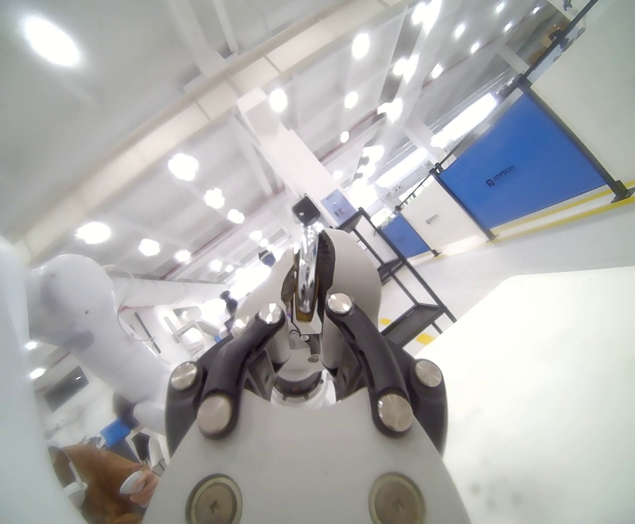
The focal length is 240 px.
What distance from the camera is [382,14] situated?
2699 millimetres

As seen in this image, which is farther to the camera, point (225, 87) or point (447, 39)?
point (447, 39)

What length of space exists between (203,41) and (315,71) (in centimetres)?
150.1

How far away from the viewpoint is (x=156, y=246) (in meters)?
4.38

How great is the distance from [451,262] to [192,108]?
3.83 meters

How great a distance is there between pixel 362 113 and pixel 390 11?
1779 millimetres

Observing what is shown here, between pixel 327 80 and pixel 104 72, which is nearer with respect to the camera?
pixel 104 72

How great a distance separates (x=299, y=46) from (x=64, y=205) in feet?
10.79

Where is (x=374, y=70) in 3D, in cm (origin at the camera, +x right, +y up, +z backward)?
(102.4, 298.0, -372.7)

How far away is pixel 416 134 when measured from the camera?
5005 millimetres

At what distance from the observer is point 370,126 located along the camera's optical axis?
4801 mm

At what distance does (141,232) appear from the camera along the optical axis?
12.677ft

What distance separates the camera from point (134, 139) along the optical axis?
261.5 cm

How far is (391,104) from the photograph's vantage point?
4473 mm

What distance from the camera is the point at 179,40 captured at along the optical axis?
2.24 m

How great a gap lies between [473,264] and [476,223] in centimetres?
57.9

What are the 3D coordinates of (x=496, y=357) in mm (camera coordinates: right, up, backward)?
(322, -178, -395)

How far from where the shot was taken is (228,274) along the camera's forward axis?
20.049ft

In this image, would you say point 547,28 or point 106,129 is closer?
point 106,129

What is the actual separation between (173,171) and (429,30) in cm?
411.2

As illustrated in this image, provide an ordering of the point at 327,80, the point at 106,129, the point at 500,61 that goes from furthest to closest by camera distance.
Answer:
the point at 500,61
the point at 327,80
the point at 106,129

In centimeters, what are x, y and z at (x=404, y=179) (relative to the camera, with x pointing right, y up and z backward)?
(214.1, 171.9, -544.8)

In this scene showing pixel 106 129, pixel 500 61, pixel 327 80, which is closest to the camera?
pixel 106 129
